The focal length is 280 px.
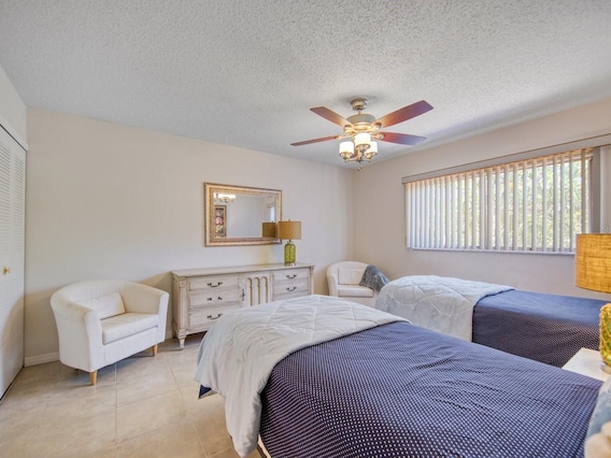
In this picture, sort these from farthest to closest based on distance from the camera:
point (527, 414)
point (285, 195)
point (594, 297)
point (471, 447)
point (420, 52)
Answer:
1. point (285, 195)
2. point (594, 297)
3. point (420, 52)
4. point (527, 414)
5. point (471, 447)

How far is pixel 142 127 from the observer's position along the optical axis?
3.16m

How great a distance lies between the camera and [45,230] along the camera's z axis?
268 centimetres

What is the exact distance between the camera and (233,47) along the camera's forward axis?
1826 millimetres

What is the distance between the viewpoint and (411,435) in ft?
2.59

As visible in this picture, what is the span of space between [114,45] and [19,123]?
1.48 metres

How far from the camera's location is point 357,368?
1.17 meters

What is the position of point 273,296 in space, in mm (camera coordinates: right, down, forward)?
(-424, 883, 3661)

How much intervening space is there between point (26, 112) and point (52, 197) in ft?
2.70

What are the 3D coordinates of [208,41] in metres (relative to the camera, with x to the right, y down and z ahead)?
(-0.62, -1.20, 1.77)

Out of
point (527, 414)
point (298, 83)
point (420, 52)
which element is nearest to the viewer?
point (527, 414)

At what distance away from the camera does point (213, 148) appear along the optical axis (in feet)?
12.1

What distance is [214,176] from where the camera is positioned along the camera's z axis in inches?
146

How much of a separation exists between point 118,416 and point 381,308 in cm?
241

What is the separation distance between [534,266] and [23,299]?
5.07m

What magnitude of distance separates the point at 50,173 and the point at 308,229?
3266 mm

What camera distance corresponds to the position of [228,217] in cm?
382

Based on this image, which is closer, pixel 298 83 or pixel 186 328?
pixel 298 83

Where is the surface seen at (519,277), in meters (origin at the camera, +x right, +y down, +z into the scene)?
(2.34, 0.54, 3.14)

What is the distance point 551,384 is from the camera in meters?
1.08

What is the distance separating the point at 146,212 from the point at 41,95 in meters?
1.37

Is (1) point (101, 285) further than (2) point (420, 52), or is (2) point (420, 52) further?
(1) point (101, 285)
